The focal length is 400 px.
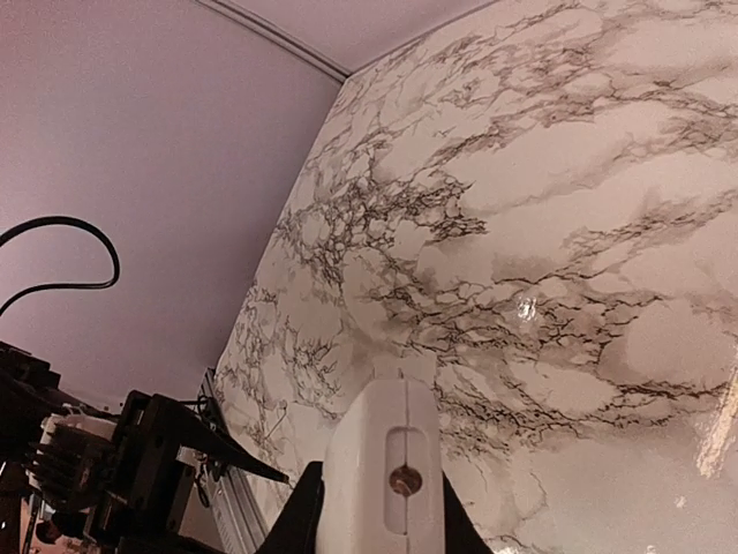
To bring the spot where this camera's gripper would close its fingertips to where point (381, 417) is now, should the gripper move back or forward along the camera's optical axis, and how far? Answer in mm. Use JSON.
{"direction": "back", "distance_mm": 29}

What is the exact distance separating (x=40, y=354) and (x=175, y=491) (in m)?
0.699

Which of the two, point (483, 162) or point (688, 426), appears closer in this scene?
point (688, 426)

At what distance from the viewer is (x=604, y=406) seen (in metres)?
0.176

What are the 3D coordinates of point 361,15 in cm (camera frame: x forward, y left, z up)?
(60.0, -0.3, 45.5)

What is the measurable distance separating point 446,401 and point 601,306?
12.6 centimetres

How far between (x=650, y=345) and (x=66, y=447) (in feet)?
0.894

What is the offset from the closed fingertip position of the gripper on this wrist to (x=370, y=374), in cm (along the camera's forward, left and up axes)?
(26.0, -0.8, -4.0)

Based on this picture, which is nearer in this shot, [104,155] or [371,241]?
[371,241]

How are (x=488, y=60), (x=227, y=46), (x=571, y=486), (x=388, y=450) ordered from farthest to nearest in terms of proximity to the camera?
(x=227, y=46) > (x=488, y=60) > (x=571, y=486) > (x=388, y=450)

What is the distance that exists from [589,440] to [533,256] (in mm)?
127

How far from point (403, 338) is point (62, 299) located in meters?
0.710

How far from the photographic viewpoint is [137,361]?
74.3 centimetres

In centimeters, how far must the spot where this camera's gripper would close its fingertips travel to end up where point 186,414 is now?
14.3

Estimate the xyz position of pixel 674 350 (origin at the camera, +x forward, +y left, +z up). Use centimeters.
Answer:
(15.4, -15.8, -3.8)

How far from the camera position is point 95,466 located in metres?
0.128

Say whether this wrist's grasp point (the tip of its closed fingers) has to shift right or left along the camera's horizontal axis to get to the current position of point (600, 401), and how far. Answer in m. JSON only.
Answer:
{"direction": "right", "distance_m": 0.127}

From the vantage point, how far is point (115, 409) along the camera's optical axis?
72.5cm

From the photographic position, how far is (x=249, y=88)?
0.761m

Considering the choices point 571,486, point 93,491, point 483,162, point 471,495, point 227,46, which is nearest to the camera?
point 93,491

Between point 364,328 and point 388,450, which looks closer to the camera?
point 388,450

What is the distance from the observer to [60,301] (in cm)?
64.6

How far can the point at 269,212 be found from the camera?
82.1cm

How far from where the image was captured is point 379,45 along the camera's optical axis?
67.9 centimetres

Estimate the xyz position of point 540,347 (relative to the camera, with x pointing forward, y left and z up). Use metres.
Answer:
(0.225, -0.111, -0.045)

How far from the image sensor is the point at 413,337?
325 mm

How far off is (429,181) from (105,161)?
63.8 centimetres
